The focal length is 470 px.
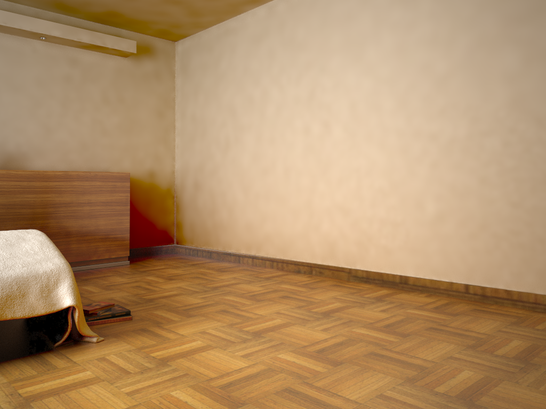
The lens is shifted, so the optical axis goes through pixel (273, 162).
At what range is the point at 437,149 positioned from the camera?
3165mm

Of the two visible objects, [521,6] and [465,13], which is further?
[465,13]

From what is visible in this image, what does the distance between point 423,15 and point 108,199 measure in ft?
10.4

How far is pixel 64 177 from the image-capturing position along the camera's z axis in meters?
4.19

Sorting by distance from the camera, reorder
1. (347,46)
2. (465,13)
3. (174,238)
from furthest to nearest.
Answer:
(174,238) > (347,46) > (465,13)

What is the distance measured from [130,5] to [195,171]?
1.82m

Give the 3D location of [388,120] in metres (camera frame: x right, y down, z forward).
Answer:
(0.85, -0.31, 3.44)

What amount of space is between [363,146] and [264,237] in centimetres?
136

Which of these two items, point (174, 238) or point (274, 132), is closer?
point (274, 132)

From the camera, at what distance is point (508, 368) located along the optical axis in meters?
1.83

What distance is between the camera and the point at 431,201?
10.5 feet

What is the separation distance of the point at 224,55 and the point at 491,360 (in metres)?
3.80

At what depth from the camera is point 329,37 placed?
3877 mm

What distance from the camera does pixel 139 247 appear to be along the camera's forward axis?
202 inches

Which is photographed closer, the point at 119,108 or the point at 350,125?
the point at 350,125

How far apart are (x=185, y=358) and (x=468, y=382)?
1109mm

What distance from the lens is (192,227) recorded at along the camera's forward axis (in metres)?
5.20

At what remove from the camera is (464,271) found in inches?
118

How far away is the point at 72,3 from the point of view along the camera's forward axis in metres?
4.41

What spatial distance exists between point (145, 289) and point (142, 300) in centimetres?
34

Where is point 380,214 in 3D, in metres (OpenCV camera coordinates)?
(0.79, 0.39, 3.47)

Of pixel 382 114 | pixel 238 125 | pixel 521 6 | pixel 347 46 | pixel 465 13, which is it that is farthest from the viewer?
pixel 238 125

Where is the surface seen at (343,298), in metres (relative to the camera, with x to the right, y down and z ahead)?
(0.45, 0.88, 3.05)
